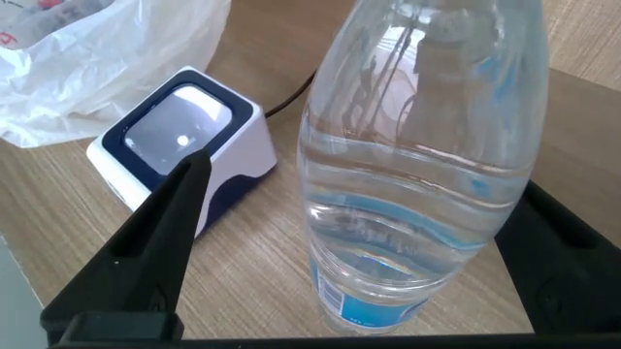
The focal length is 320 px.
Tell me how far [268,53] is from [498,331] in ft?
1.12

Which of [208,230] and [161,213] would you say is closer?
[161,213]

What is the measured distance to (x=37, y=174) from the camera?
0.979ft

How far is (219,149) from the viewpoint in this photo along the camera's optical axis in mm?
216

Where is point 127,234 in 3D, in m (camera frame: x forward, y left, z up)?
(0.083, 0.047, -0.016)

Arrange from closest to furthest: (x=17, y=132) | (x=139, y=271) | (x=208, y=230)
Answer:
(x=139, y=271) → (x=208, y=230) → (x=17, y=132)

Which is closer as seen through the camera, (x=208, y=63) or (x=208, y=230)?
(x=208, y=230)

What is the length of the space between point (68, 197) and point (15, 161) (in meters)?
0.09

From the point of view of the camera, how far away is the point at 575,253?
74 millimetres

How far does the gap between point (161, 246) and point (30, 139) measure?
0.33 meters

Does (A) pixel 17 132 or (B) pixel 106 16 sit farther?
(A) pixel 17 132

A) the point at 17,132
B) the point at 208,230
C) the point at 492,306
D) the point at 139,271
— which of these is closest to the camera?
the point at 139,271

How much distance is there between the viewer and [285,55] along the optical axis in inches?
14.50

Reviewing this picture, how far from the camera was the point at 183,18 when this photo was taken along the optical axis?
0.30 m

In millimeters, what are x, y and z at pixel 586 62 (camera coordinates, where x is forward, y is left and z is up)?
(288, -254, 101)

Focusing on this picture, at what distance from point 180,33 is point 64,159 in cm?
16.6

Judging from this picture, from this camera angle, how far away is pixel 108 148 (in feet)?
0.77

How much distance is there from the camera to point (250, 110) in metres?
0.23

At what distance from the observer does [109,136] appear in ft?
0.79

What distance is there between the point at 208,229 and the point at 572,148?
30.3 centimetres

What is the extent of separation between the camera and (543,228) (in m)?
0.08

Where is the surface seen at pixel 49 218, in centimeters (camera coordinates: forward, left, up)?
(27.0, 22.1, -3.9)
